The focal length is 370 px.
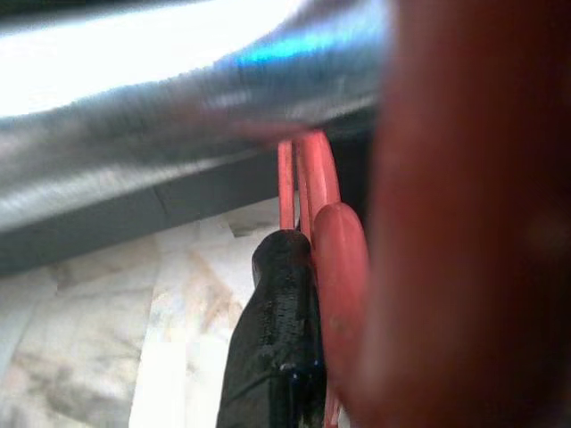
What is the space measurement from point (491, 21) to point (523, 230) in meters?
0.041

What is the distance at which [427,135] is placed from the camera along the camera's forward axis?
0.250 feet

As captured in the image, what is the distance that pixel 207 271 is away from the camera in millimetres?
1012

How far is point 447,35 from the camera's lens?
0.227ft

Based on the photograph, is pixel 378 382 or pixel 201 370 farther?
pixel 201 370

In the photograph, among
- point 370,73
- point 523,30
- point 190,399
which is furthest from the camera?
point 190,399

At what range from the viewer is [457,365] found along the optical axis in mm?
71

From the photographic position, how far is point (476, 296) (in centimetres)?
7.4

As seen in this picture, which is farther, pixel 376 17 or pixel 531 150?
pixel 376 17

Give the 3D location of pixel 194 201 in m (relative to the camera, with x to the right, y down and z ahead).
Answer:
(-0.210, -0.031, 0.820)

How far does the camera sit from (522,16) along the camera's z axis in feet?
0.201

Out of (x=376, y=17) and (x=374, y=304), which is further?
(x=376, y=17)

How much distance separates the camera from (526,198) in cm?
7.4

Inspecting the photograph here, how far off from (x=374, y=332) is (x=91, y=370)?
965 mm

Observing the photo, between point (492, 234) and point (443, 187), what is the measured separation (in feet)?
0.044

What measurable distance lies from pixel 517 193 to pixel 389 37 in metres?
0.041

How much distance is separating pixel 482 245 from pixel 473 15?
44 millimetres

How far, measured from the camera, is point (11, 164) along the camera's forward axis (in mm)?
100

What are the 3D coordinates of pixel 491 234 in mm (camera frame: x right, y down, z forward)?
(42, 4, 75)

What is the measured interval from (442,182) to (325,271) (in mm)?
32

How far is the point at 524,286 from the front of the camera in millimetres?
74

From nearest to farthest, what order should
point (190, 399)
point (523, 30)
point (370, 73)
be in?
point (523, 30)
point (370, 73)
point (190, 399)

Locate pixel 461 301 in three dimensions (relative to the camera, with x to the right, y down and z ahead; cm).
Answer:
(3.5, 1.8, 7.4)
